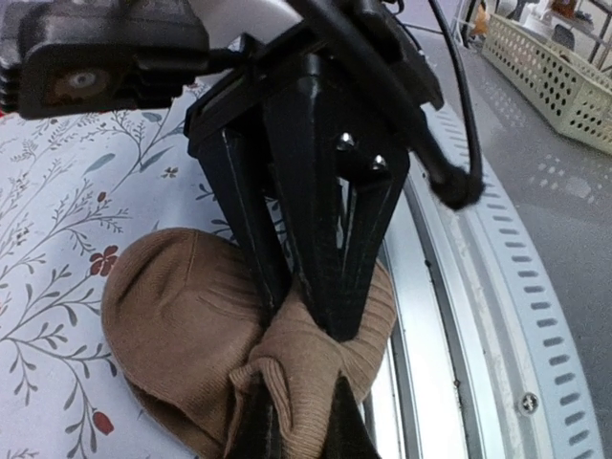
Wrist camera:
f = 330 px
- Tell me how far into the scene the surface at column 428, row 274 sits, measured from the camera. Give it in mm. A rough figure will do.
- Close to 157 mm.
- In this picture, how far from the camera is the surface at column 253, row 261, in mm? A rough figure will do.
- Around 110 mm.
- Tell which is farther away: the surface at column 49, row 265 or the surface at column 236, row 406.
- That would be the surface at column 49, row 265.
